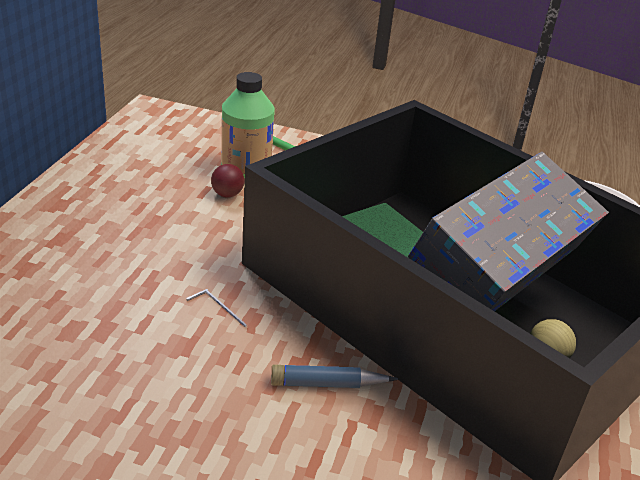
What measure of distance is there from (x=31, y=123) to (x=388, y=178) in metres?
0.467

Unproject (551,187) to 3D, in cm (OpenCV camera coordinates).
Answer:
(22.1, -5.0, 74.4)

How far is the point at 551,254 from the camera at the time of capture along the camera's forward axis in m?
0.688

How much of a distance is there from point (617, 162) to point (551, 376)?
243.3cm

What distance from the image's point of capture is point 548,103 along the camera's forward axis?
317.1cm

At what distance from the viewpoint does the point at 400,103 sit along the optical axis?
3051 millimetres

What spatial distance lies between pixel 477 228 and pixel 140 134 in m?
0.537

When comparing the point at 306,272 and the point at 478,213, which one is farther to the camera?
the point at 306,272

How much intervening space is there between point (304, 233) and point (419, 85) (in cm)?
259.0

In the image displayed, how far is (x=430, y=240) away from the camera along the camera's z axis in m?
0.683

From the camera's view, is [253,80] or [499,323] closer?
[499,323]

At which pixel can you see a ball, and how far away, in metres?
(227,180), 0.905 metres

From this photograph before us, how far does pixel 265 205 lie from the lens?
759 millimetres

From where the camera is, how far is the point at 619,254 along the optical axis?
78.2cm

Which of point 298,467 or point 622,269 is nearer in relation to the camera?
point 298,467

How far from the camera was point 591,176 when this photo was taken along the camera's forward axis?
2.703m

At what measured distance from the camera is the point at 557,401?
58.1 centimetres

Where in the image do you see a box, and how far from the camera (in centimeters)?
(508,231), 68.9 centimeters

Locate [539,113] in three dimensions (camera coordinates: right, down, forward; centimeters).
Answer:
(87.0, -50.2, 308.6)
